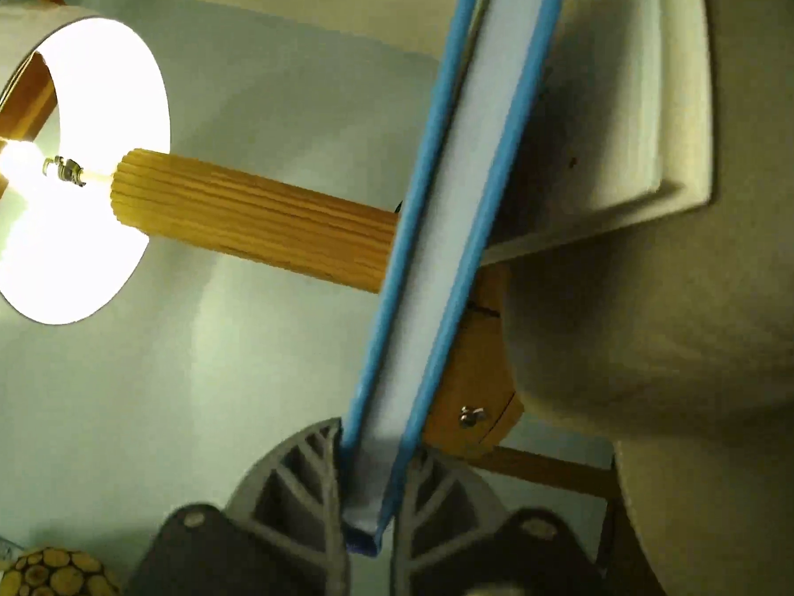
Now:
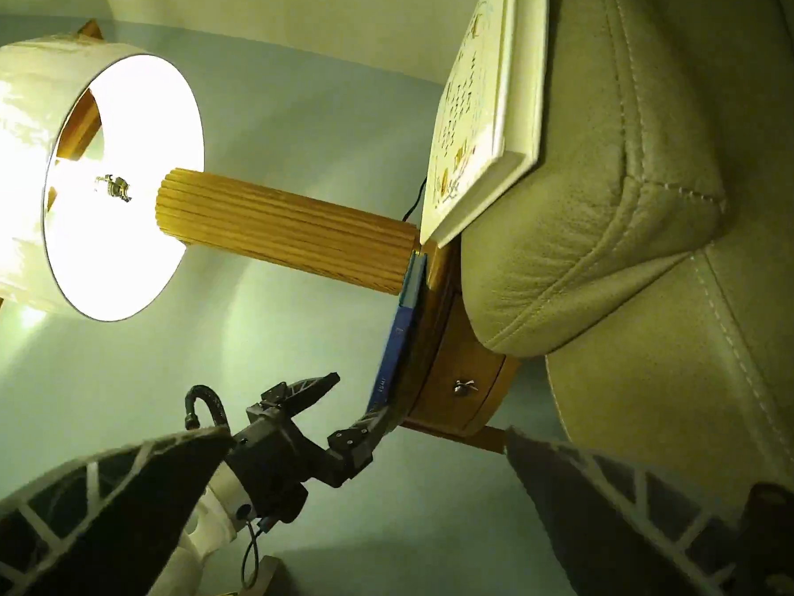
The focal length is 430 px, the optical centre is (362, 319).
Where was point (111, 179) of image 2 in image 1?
[61, 162]
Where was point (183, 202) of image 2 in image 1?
[143, 189]
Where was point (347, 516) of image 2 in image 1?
hidden
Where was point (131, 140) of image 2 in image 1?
[90, 118]
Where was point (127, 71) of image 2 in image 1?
[82, 38]
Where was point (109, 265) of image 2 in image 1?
[64, 257]
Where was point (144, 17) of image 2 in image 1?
out of view
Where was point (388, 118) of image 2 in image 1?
[374, 94]
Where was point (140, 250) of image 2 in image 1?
[98, 243]
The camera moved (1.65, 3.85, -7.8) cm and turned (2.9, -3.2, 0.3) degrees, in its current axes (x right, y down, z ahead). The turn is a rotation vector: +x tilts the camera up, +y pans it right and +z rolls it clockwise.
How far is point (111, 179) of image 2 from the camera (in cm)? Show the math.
In image 1: (61, 162)
Lens distortion: too large to triangulate
Depth by eye ~ 69.3 cm
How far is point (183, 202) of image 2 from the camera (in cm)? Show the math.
In image 1: (143, 189)
Lens distortion: too large to triangulate
Depth by eye ~ 65.7 cm
